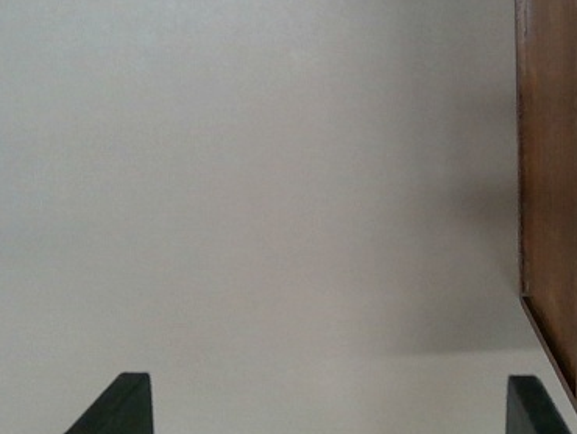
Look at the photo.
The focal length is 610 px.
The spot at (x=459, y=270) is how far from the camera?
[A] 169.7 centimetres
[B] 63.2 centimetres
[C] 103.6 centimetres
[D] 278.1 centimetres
[B]
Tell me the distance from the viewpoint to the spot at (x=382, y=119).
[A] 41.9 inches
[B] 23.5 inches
[B]
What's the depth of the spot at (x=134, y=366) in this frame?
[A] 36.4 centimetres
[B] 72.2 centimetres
[B]
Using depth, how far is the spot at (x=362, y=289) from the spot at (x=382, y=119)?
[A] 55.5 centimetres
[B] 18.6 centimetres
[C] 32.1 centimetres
[B]
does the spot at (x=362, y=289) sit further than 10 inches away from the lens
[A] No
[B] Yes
[B]
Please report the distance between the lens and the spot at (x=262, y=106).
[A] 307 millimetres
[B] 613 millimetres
[B]
